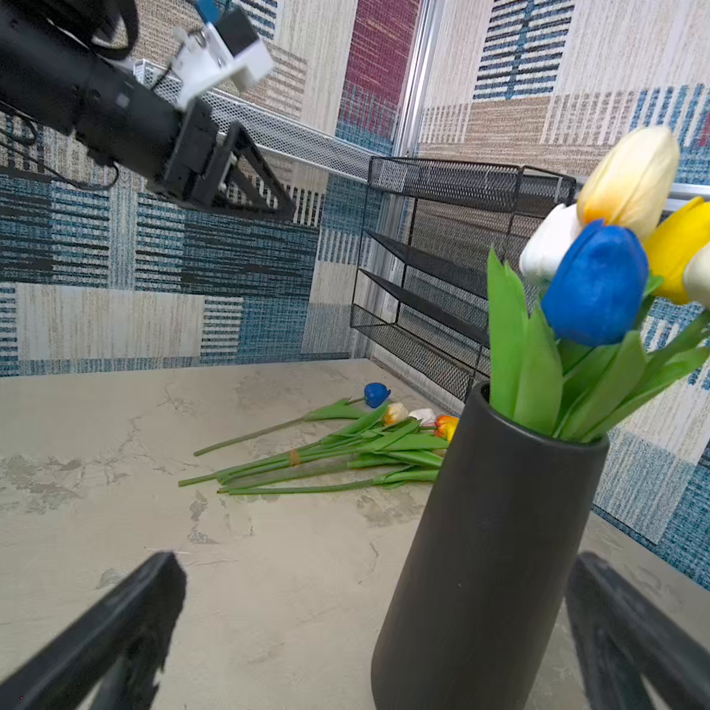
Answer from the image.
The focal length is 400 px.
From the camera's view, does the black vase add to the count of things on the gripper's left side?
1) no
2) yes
1

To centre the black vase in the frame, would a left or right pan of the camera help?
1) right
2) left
1

